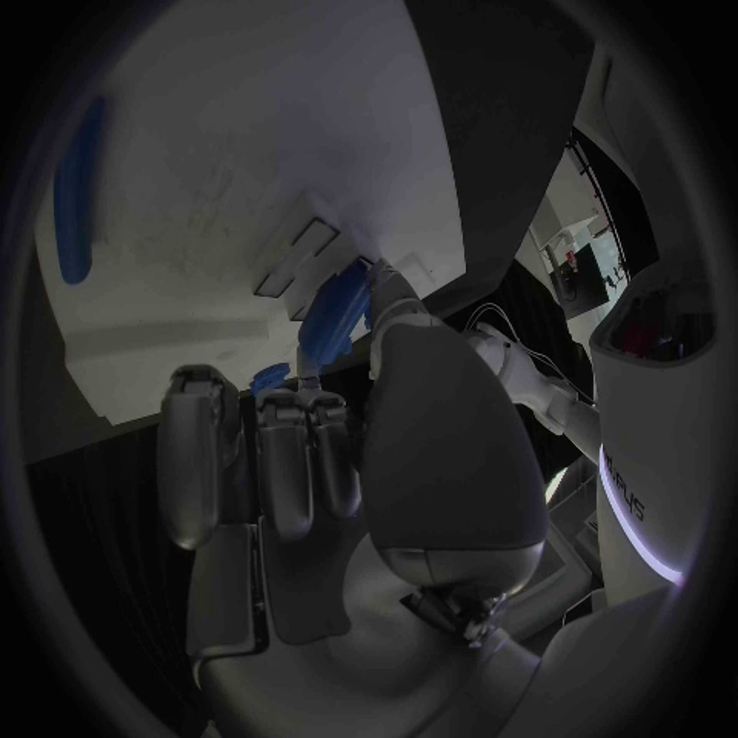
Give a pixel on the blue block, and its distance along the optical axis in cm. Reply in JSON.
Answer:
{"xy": [331, 315], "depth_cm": 12.6}

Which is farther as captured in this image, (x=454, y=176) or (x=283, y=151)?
(x=454, y=176)

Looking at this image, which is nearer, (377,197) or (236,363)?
(377,197)

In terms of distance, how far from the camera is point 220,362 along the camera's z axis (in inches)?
6.29

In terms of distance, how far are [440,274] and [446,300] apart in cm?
20.5

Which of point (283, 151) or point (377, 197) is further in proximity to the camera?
point (377, 197)

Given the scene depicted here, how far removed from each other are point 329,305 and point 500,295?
1.357 m

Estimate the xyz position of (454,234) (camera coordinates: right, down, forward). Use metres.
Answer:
(0.087, -0.104, 0.172)

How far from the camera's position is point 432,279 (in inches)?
10.00

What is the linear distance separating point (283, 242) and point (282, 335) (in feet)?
0.442

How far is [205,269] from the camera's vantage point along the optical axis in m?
0.085

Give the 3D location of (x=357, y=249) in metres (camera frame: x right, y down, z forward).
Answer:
(-0.004, -0.054, 0.110)

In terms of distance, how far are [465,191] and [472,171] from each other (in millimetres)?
17

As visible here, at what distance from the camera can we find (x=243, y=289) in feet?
0.386

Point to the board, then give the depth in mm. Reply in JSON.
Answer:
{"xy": [246, 171], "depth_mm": 57}

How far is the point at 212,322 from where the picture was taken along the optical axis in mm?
126

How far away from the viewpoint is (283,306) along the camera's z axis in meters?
0.163

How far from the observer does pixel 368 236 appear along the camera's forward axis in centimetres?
12.9

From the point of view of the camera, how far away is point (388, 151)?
0.249 ft
